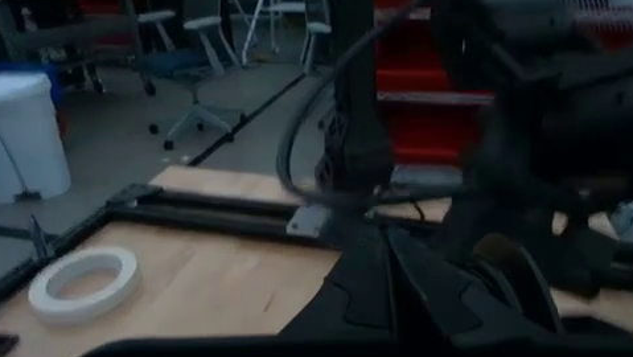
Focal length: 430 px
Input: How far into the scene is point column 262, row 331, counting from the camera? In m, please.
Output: Close to 0.452 metres.
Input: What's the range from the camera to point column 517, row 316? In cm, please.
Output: I'd say 6.1 centimetres.
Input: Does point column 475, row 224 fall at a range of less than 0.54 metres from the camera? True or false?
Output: True
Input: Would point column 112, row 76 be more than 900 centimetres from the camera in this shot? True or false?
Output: False
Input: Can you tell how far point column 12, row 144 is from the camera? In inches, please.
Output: It's 86.9 inches away.
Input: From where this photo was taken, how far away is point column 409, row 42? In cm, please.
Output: Roughly 175.9 centimetres.
